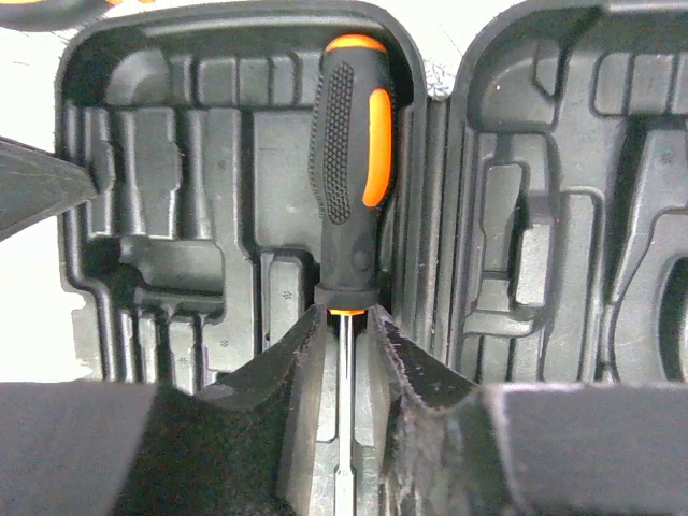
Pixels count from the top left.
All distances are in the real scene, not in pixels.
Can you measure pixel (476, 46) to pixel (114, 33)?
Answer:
about 134 millimeters
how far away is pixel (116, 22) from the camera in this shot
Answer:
about 155 millimeters
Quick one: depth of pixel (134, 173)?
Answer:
about 169 millimeters
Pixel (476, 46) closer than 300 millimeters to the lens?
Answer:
yes
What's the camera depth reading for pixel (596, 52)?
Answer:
about 144 millimeters
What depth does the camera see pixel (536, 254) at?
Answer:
about 152 millimeters
